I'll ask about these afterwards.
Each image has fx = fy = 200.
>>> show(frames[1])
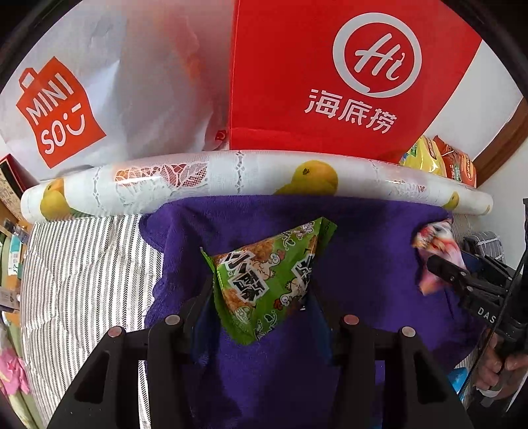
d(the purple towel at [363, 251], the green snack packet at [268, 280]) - 5.2 inches
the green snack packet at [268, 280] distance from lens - 3.7 inches
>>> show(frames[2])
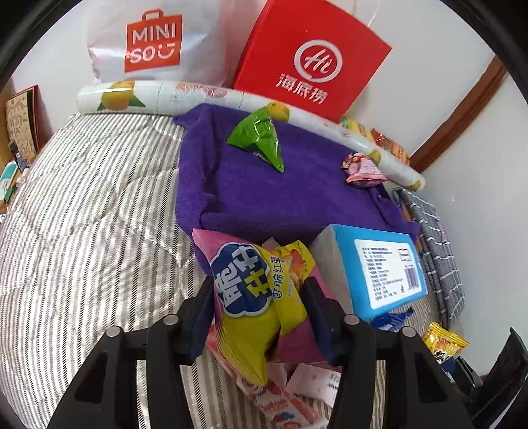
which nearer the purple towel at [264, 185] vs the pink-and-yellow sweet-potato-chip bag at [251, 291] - the pink-and-yellow sweet-potato-chip bag
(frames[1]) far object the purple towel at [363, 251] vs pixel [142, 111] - the purple towel at [363, 251]
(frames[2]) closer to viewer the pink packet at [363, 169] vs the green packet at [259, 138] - the green packet
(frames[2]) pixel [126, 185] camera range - 7.0 inches
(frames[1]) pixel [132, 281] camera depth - 5.8 inches
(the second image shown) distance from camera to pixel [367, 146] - 14.1 inches
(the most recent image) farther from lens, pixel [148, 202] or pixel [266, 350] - pixel [148, 202]
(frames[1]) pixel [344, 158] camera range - 6.2 inches
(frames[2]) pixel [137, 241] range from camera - 6.0 inches
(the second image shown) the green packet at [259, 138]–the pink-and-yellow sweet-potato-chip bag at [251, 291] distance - 7.9 inches
